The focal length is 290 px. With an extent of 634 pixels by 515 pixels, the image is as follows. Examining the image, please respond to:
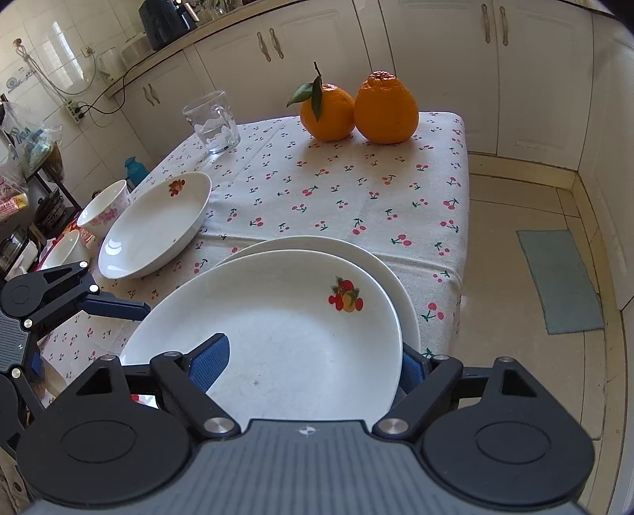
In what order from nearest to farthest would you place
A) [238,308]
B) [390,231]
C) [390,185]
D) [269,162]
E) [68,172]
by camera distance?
1. [238,308]
2. [390,231]
3. [390,185]
4. [269,162]
5. [68,172]

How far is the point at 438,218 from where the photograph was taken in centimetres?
23.9

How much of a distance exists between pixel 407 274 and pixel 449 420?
168 millimetres

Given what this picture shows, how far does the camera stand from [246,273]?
18.0 cm

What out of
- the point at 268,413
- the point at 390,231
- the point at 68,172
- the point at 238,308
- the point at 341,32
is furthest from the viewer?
the point at 68,172

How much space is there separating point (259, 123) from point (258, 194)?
9.64 inches

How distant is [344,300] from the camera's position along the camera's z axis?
15.2 cm

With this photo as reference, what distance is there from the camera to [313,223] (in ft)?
0.918

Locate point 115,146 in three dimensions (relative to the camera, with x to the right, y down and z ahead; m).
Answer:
(-1.250, -0.818, 1.509)

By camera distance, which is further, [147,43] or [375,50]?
[147,43]

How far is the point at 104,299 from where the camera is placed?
179 millimetres

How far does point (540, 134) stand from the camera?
0.739 metres

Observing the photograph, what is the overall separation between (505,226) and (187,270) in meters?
0.984

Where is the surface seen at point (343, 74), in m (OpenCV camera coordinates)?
(0.139, -0.742, 0.927)

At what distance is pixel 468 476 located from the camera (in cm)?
3.8

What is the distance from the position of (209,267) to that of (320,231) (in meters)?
0.115

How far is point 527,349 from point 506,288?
195 millimetres

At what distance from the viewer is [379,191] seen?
28.3 centimetres

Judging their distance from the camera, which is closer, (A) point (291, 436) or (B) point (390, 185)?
(A) point (291, 436)

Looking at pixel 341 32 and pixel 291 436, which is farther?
pixel 341 32

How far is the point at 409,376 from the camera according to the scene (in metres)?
0.104

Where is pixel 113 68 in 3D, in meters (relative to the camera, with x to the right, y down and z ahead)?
(-1.203, -1.261, 1.200)

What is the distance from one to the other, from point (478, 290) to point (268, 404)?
79.6cm
